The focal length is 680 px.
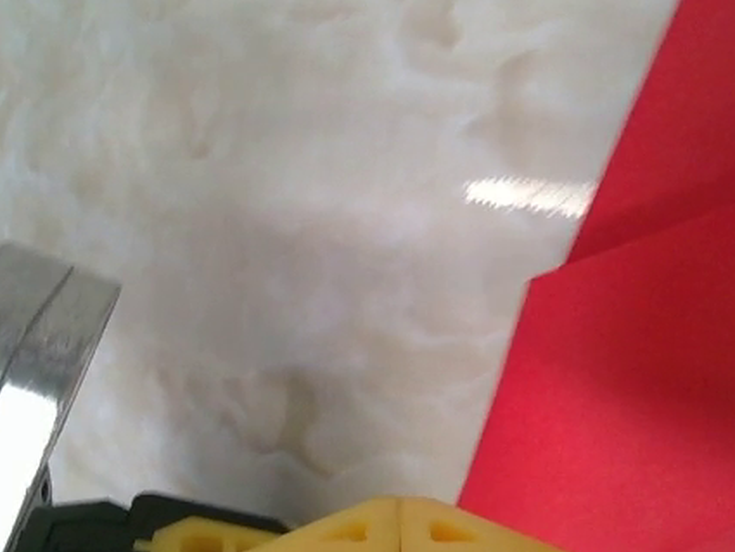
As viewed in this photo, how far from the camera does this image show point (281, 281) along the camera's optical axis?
17.7 centimetres

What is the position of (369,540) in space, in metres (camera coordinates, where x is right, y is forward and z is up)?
(0.000, 0.077, -0.030)

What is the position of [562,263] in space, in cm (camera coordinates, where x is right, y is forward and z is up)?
(3.6, 12.5, 0.2)

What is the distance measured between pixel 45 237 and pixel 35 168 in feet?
0.09

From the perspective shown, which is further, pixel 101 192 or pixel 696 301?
pixel 101 192

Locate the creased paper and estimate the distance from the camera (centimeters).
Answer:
[728, 301], 10.6 centimeters

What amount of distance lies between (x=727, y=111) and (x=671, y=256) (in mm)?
24

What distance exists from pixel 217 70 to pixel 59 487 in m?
0.20

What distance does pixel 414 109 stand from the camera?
0.14m

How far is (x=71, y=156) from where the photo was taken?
0.24 m

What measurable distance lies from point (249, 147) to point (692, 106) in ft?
0.36

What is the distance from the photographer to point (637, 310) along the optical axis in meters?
0.12

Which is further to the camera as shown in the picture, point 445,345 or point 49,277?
point 445,345

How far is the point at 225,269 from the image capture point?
19.3cm

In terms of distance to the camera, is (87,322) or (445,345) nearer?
(87,322)

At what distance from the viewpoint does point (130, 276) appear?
22.7 cm

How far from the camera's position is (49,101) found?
25.0 centimetres

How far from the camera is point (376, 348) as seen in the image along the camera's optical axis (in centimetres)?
15.8
